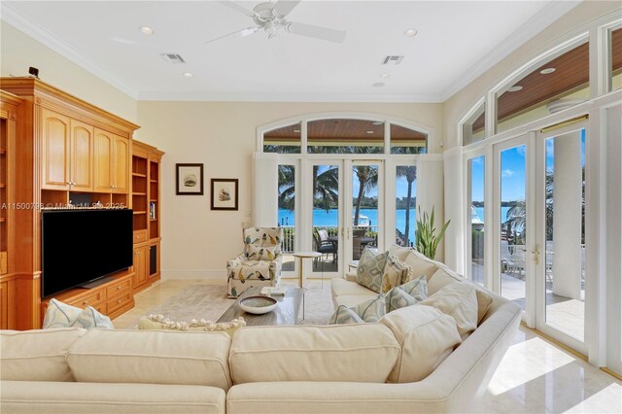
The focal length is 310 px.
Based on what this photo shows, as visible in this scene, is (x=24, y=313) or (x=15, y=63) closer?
(x=24, y=313)

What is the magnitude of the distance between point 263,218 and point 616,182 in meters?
4.52

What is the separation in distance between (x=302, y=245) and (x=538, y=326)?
3.59 m

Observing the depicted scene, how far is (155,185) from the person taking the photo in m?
5.59

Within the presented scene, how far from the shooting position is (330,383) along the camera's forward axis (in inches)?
41.2

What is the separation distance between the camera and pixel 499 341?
1310mm

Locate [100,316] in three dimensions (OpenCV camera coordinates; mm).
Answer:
(-976, 507, 1438)

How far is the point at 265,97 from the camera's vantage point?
5.65 meters

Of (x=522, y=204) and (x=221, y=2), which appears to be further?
(x=522, y=204)

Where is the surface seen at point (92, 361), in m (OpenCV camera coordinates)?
(-0.75, 0.53, 1.06)

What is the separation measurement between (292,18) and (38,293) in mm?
3657

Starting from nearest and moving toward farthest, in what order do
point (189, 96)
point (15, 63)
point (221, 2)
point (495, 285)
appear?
point (221, 2) → point (15, 63) → point (495, 285) → point (189, 96)

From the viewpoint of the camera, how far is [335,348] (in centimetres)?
111

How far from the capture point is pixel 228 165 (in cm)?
570

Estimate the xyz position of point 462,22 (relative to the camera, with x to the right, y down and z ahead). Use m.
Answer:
(1.64, -1.99, 3.36)

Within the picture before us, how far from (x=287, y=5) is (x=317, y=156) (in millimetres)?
3280

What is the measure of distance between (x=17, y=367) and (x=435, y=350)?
1508 millimetres

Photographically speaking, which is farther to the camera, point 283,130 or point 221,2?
point 283,130

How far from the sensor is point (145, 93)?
5590mm

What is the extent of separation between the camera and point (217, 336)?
1.16 m

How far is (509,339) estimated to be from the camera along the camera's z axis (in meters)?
1.44

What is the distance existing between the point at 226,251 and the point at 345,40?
12.9 ft

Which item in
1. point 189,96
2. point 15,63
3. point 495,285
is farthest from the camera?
point 189,96
